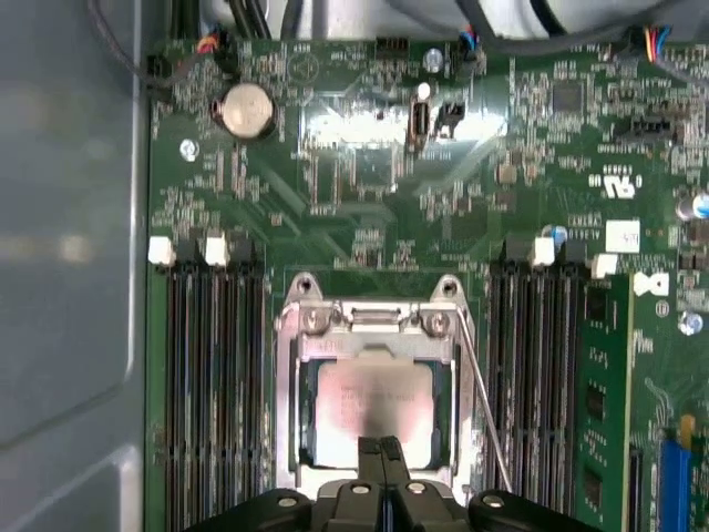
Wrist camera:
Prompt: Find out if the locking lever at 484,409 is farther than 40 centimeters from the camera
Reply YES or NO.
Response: NO

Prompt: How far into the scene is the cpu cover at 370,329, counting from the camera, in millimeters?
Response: I'd say 164 millimeters.

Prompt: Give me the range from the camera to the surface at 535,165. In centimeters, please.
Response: 16.8 centimeters from the camera.

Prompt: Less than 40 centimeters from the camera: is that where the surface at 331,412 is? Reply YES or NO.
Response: YES

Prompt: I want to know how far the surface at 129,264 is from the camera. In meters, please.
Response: It's roughly 0.164 meters from the lens.

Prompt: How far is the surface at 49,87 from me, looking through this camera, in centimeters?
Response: 12.1 centimeters.

